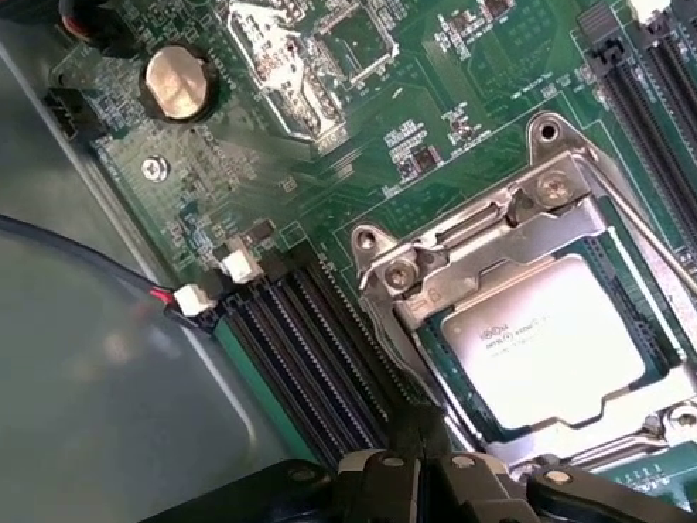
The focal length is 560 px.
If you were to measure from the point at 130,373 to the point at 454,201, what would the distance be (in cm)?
10.0

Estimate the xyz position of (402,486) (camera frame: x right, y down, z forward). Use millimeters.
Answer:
(10, 41, 99)

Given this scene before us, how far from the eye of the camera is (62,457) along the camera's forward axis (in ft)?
0.414

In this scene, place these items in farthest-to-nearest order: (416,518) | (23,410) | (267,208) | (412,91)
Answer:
1. (267,208)
2. (412,91)
3. (23,410)
4. (416,518)

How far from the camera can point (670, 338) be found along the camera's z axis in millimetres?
137

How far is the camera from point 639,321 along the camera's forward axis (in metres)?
0.137

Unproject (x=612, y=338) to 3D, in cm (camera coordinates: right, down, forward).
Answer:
(6.8, 2.0, 13.9)

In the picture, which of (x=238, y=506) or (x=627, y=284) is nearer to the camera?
(x=238, y=506)

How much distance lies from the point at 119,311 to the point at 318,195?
0.216 ft

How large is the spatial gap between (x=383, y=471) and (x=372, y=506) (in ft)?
0.049

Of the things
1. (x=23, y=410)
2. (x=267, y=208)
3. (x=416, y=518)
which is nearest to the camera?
(x=416, y=518)

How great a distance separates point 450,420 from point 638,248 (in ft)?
0.235

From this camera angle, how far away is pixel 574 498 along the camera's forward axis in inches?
3.72

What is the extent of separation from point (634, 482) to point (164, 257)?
0.518 feet

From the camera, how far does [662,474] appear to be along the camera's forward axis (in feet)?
0.493

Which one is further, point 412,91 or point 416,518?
point 412,91

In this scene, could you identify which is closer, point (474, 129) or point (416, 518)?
point (416, 518)

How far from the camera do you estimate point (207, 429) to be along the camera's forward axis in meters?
0.166

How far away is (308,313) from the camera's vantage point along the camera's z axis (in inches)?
6.59

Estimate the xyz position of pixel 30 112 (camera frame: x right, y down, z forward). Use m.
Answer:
(-0.095, -0.045, 0.170)

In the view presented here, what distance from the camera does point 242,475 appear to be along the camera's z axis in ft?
0.554

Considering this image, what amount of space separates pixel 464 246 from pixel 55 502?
11.2 cm

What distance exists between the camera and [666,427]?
0.142 m
